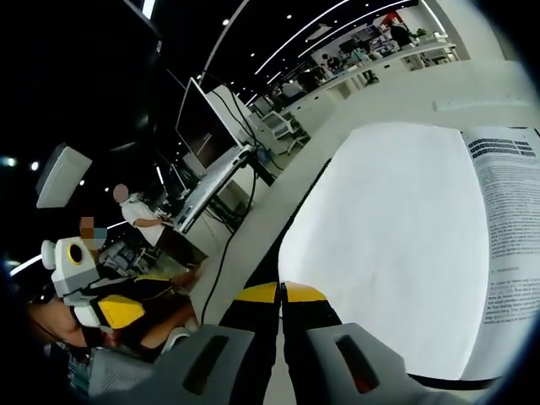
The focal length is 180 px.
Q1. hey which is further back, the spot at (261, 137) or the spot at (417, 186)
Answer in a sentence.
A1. The spot at (261, 137) is further away.

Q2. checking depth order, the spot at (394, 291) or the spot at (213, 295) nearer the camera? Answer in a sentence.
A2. The spot at (394, 291) is in front.

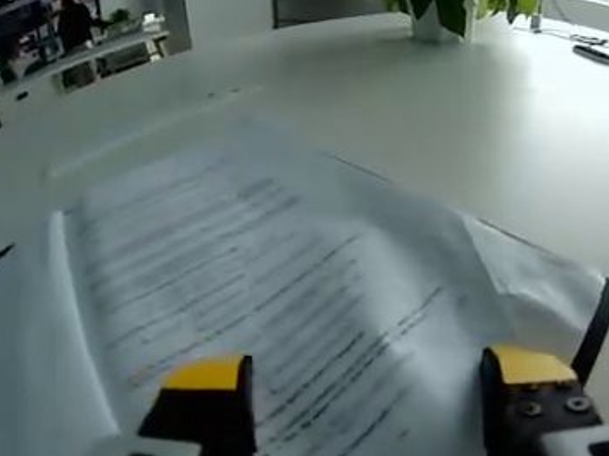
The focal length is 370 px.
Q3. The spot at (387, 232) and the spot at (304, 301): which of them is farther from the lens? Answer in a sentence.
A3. I'd go with the spot at (387, 232).

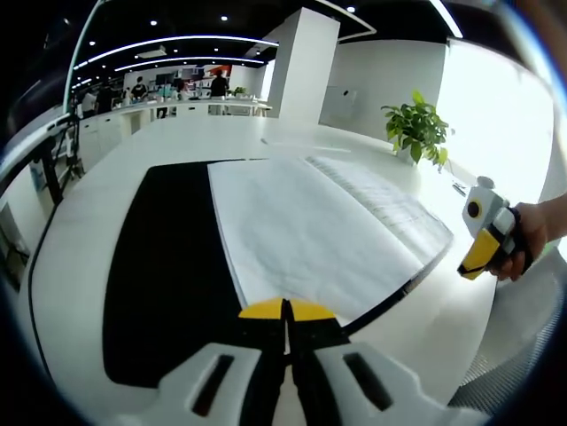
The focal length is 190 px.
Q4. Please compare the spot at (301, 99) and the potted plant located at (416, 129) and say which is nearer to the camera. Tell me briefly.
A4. the potted plant located at (416, 129)

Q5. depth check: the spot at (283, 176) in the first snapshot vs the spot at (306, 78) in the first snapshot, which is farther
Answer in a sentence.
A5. The spot at (306, 78) in the first snapshot, it's more distant.

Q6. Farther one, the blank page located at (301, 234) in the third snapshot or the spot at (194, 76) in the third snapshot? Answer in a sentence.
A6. I'd go with the spot at (194, 76) in the third snapshot.

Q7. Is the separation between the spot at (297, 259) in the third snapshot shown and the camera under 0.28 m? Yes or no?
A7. yes

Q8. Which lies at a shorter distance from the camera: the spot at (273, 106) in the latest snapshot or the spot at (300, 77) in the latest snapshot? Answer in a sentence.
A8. That would be the spot at (300, 77) in the latest snapshot.

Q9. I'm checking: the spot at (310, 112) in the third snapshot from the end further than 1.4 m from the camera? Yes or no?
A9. yes

